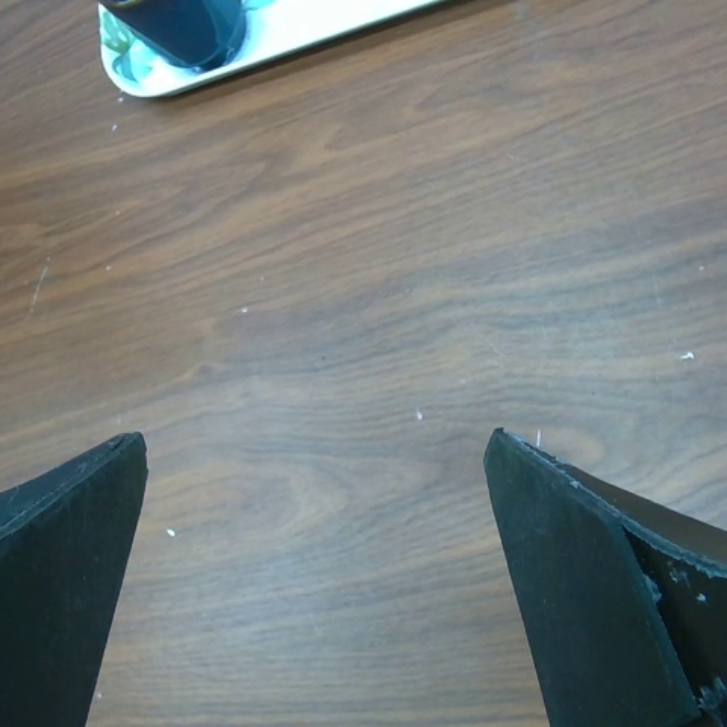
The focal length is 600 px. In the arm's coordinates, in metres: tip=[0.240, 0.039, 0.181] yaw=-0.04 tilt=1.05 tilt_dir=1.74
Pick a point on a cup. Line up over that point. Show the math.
Cup: at (197, 34)
Going straight down, the gripper lands at: (430, 451)
Offset right in the image ≈ -0.117 m
Offset up in the image ≈ 0.234 m
Image right, in the arm's axes = (cos(yaw), sin(yaw)) = (cos(-0.04), sin(-0.04)) = (0.999, -0.040)
Image up, in the arm's axes = (-sin(yaw), cos(yaw)) = (0.040, 0.999)
Move = offset right × image right + offset up × image up = -0.117 × (0.999, -0.040) + 0.234 × (0.040, 0.999) = (-0.108, 0.238) m
Goal = tip + move = (0.240, 0.039) + (-0.108, 0.238) = (0.132, 0.277) m
Length of the move = √((-0.108)² + 0.238²) = 0.261 m
Lined up before moving (within 0.02 m)? 0.261 ≥ 0.02, so no
